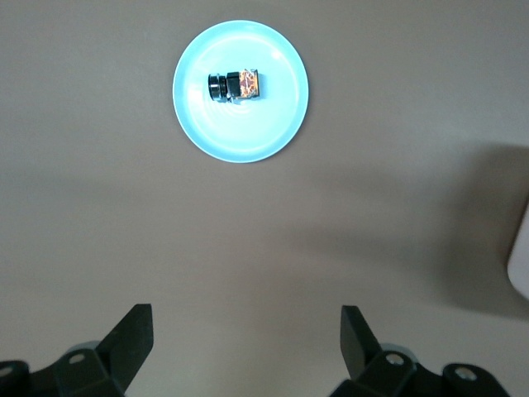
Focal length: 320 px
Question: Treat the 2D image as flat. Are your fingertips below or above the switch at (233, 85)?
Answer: The fingertips appear below the switch at (233, 85) in the 2D image.

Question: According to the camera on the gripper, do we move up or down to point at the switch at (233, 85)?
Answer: Direction: up.

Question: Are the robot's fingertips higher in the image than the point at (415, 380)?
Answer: Yes.

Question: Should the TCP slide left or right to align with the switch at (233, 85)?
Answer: Pretty sure it's left.

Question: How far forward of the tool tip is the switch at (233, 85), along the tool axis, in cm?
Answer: Still 27.5 cm.

